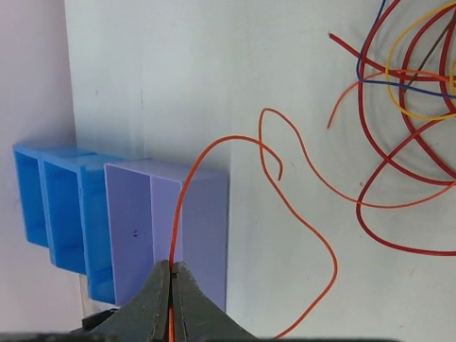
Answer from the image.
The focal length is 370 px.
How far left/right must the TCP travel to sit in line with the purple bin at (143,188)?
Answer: Something like 2 in left.
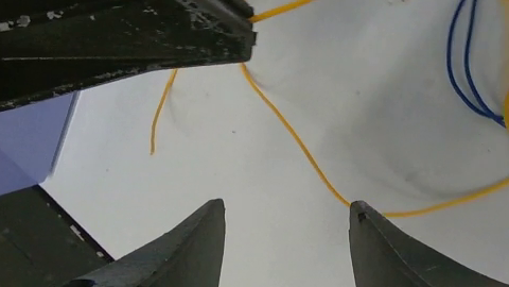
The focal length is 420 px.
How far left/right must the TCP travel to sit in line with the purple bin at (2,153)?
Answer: Something like 7 in left.
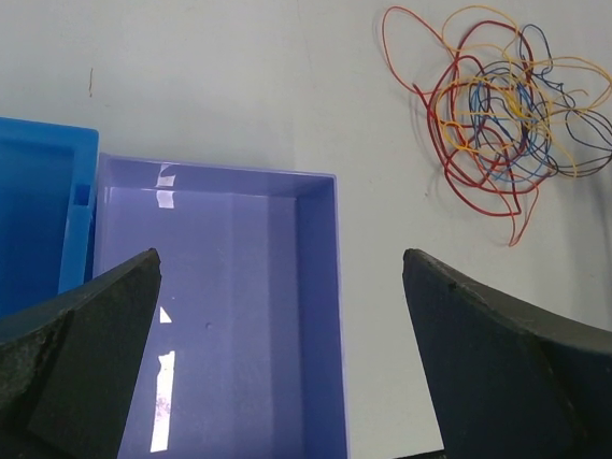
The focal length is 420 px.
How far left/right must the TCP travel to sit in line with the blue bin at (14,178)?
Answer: Something like 7 in left.
